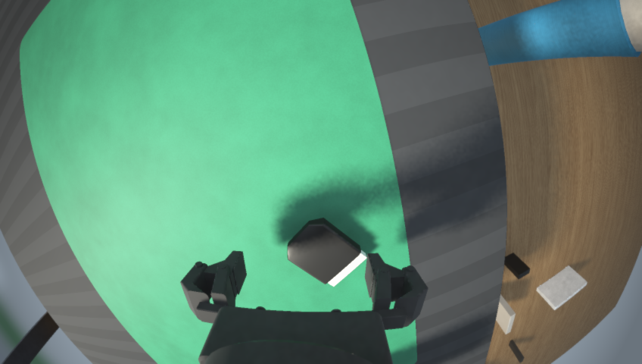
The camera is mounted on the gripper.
Prompt: Is it the case that the plug seen at (324, 252) lies farther from the camera than the spot at pixel (259, 33)? (yes/no)
Response: yes

Prompt: Depth of the spot at pixel (172, 359) from the viewer in cm? Tell me briefly.
Response: I'd say 23.0 cm.

Prompt: What's the camera's distance to the spot at pixel (361, 287) in cm? Tell me briefly.
Response: About 18.3 cm from the camera.

